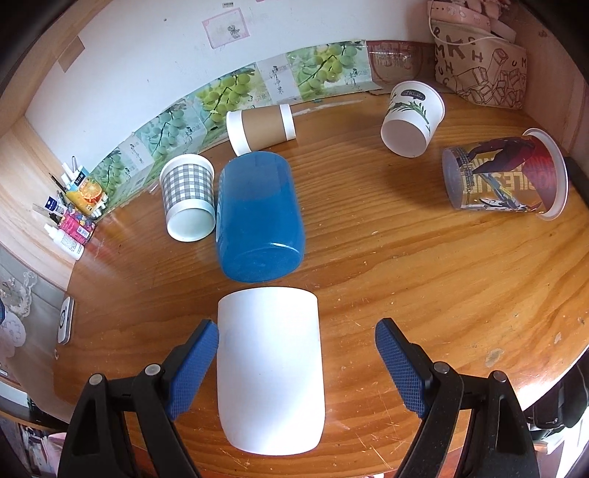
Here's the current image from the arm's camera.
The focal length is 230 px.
Any idea how far the wooden table located at (x=423, y=265) is from the surface at (x=354, y=166)? No need to be exact. Tell me briefly. Answer: Somewhere around 131mm.
Does the camera see the wooden table located at (x=423, y=265) from a shorter distance than the white cup located at (x=271, y=371)? Answer: No.
What is the depth value of the surface at (x=278, y=343)? No need to be exact. Answer in a sentence. Answer: It's 112mm away.
What's the spatial distance between the surface at (x=278, y=343) and the white cup located at (x=271, y=371)? No need to be exact. Tell me briefly. Answer: Somewhere around 16mm.
Distance of the blue cup located at (x=258, y=217) from the lens? No need to be exact. Tell me briefly. Answer: 153mm, roughly.
The surface at (x=354, y=166) vs the surface at (x=481, y=253), which is nearer the lens? Answer in a sentence. Answer: The surface at (x=481, y=253) is nearer.
Is the surface at (x=279, y=230) nearer to the point the photo was taken from than the surface at (x=149, y=276)? Answer: Yes.
